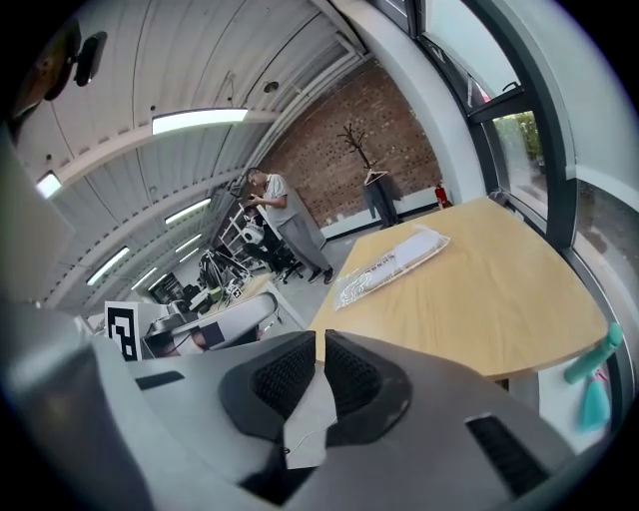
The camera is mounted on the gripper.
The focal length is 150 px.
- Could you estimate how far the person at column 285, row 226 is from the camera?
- Roughly 1.73m.
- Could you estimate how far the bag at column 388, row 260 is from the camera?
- Roughly 0.41m.
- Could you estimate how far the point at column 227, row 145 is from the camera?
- Roughly 2.25m.
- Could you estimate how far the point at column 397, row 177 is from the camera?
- Roughly 2.14m.
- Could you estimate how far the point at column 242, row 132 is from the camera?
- Roughly 2.20m.
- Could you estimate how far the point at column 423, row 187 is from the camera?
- Roughly 2.01m.
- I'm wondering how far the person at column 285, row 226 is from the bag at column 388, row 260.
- Roughly 1.51m.
